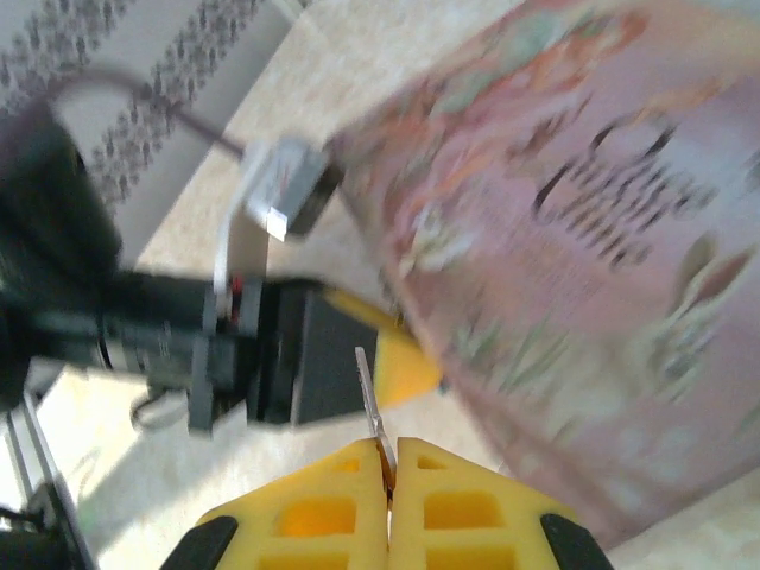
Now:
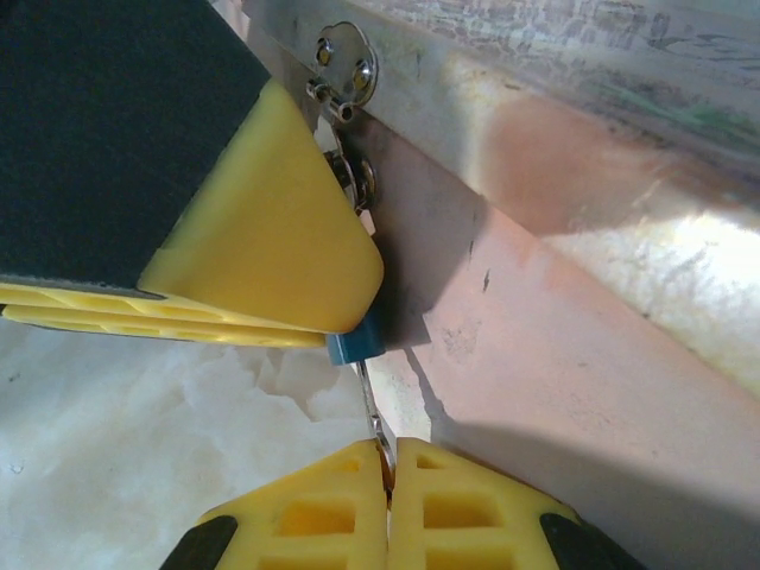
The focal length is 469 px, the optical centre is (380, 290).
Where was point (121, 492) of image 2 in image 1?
hidden
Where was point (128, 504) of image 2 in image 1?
hidden
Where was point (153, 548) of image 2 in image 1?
hidden
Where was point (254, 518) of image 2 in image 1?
on the gripper
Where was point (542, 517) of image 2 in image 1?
on the gripper
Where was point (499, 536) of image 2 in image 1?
on the gripper
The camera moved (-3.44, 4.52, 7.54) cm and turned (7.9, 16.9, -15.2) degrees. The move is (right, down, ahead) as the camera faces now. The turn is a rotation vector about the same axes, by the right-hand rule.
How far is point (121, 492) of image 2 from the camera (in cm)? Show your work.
Same point in image 1: hidden, so can't triangulate
Depth by eye ≈ 18.5 cm
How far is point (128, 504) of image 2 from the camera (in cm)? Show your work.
Same point in image 1: hidden, so can't triangulate
Depth by eye ≈ 18.1 cm
